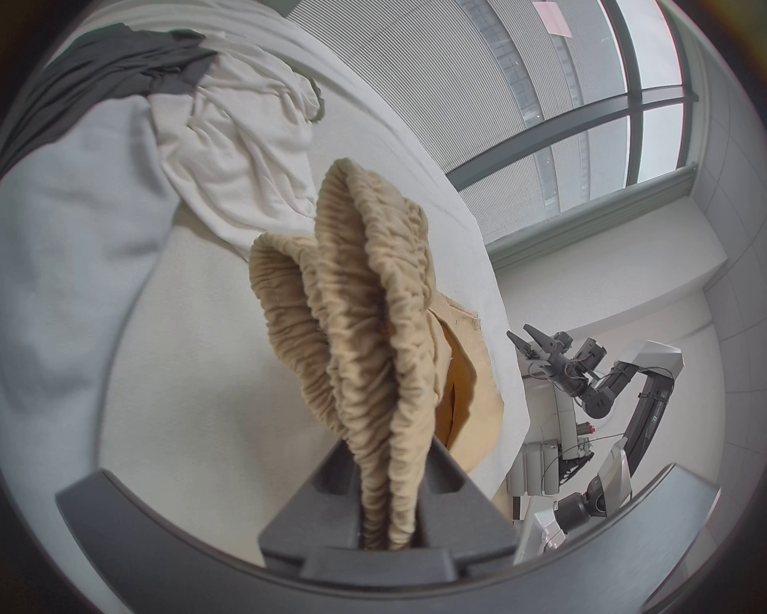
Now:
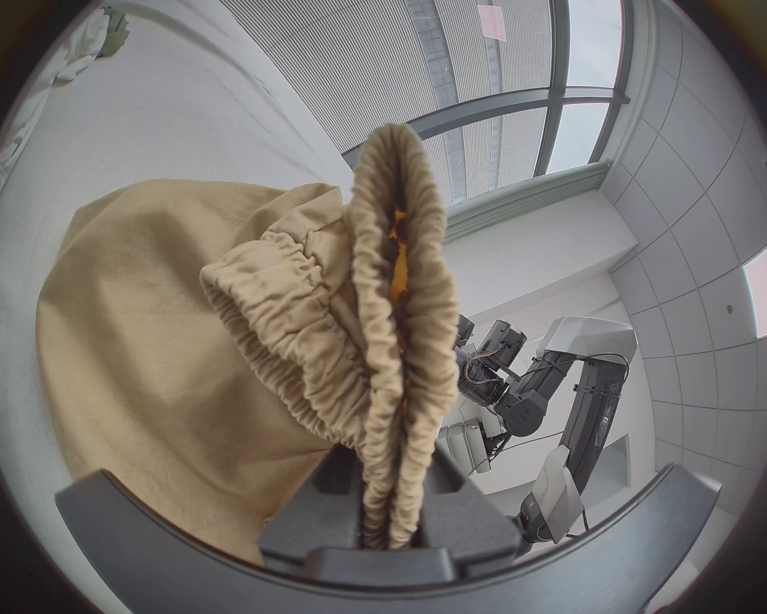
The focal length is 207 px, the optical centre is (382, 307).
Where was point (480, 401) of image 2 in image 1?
[571, 392]
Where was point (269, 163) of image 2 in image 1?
[430, 217]
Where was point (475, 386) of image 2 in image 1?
[570, 380]
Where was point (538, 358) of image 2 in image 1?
[614, 367]
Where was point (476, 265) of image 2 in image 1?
[572, 279]
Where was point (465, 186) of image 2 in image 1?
[558, 200]
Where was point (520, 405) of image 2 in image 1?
[597, 395]
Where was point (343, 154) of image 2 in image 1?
[445, 177]
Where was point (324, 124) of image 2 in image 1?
[429, 152]
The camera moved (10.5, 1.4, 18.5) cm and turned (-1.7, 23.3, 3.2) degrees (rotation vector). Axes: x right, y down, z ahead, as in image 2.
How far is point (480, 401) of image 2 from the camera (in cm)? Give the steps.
Match in image 1: (571, 392)
Lens distortion: too large to triangulate
Estimated depth ≈ 26.2 cm
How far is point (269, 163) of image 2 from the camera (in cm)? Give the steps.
Match in image 1: (430, 217)
Lens distortion: too large to triangulate
Estimated depth ≈ 28.5 cm
